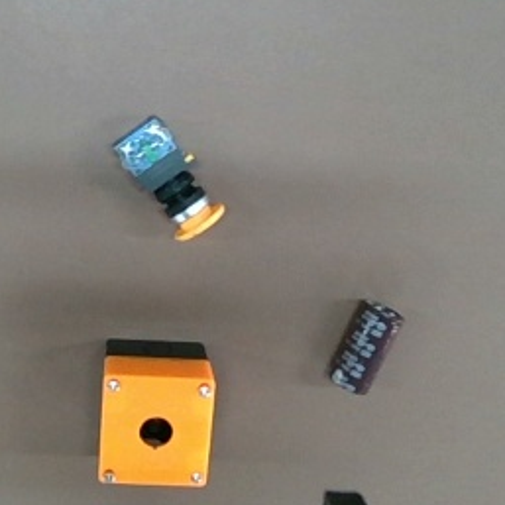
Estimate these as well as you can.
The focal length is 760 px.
Grasp planning: width of the orange box in centimetres? Round it. Answer: 7cm.
The orange-capped button at x=171, y=181 and the orange box at x=156, y=411: distance in centimetres? Round it. Answer: 15cm.
Estimate depth: the orange-capped button. I need it in centimetres. Round it. Answer: 50cm.
Please report the distance between the lens and the dark cylinder. I need it in centimetres. Round it. Answer: 53cm.
